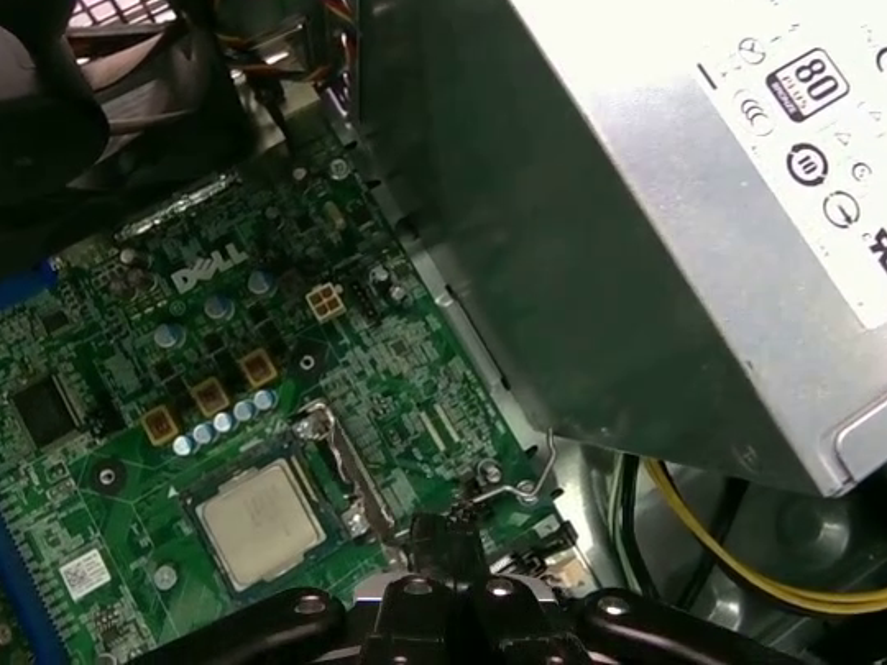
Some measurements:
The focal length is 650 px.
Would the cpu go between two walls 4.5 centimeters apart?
yep
